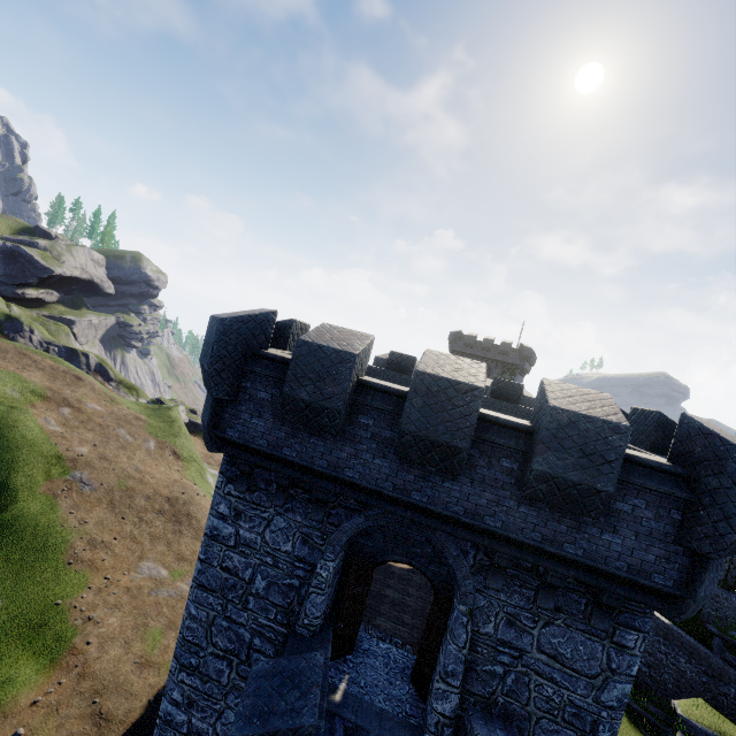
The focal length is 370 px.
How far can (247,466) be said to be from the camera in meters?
8.62

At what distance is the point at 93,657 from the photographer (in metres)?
17.4

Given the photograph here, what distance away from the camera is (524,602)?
7.53 meters

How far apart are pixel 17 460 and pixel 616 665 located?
36.2 m

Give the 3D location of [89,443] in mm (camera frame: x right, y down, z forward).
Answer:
(-24072, 6502, 31766)

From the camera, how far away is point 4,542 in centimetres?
2188

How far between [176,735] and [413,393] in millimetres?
10680

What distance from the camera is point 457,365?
765 centimetres

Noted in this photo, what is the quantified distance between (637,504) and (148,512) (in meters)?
31.4

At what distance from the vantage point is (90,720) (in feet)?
49.2

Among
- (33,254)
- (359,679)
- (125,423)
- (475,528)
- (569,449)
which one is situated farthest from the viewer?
(33,254)

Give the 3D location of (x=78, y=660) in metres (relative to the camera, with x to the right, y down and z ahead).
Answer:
(-13.47, 13.63, 17.14)

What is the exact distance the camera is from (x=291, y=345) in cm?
1107

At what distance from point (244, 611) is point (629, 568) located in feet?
27.5

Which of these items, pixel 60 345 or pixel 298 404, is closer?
pixel 298 404

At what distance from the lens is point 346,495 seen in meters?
7.99

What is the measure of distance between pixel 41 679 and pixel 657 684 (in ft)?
112

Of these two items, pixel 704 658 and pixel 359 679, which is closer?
pixel 359 679

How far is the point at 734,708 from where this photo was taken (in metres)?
20.2

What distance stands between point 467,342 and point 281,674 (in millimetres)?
51274

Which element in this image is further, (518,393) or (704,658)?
(704,658)

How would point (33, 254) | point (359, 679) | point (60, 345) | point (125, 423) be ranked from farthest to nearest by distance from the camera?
1. point (33, 254)
2. point (60, 345)
3. point (125, 423)
4. point (359, 679)

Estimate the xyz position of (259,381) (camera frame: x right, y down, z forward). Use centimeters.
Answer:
(-249, 30, 844)
